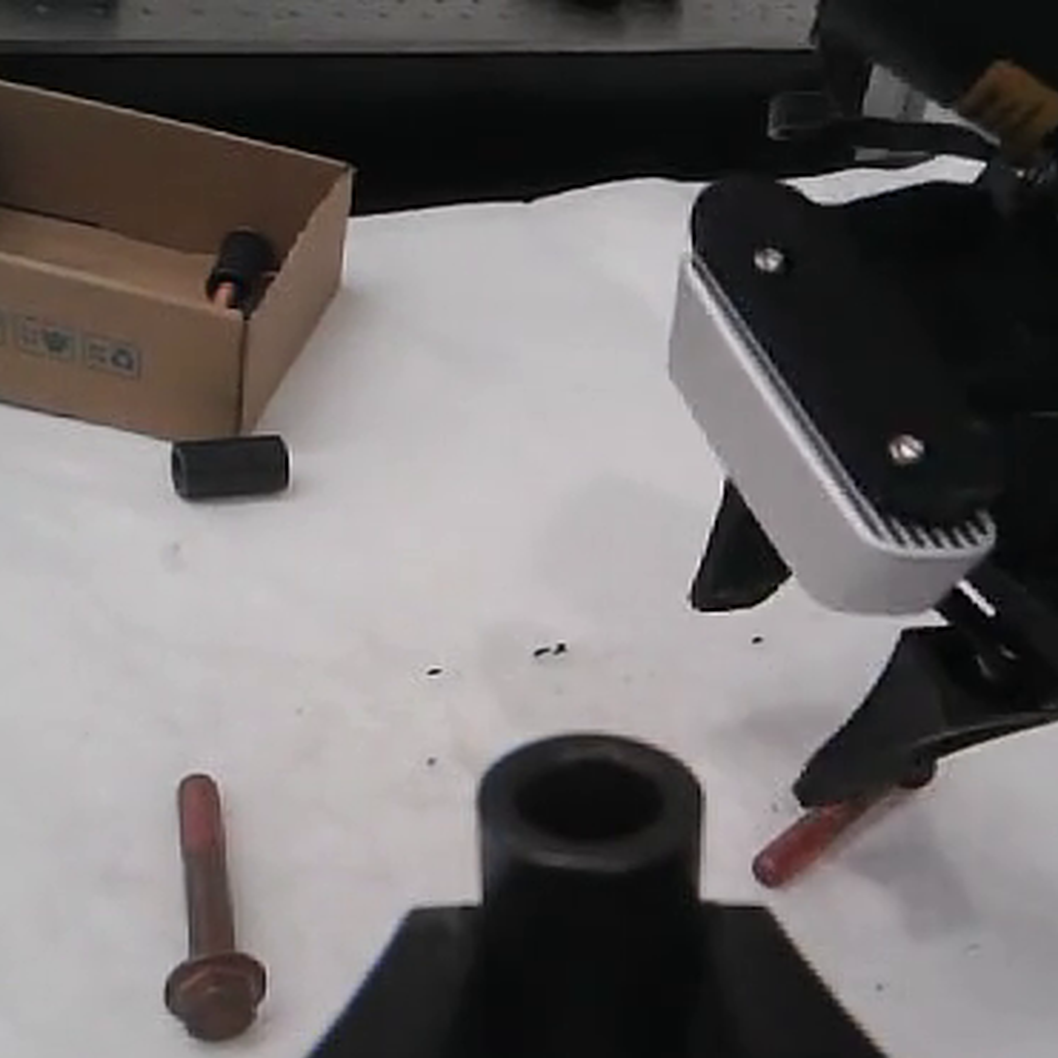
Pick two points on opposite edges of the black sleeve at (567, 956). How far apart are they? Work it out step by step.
True span ≈ 1.7 cm
Edges: (478, 956), (701, 956)
Span in the image = 701 - 478 = 223 px
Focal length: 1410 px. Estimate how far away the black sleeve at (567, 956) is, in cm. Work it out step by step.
Depth = focal length · true span / span in the image = 1410 · 1.7 / 223 = 10.7 cm
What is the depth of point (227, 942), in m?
0.29
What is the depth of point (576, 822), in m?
0.11
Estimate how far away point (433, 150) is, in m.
0.68
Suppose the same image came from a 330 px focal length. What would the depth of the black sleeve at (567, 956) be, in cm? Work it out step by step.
Depth = focal length · true span / span in the image = 330 · 1.7 / 223 = 2.5 cm
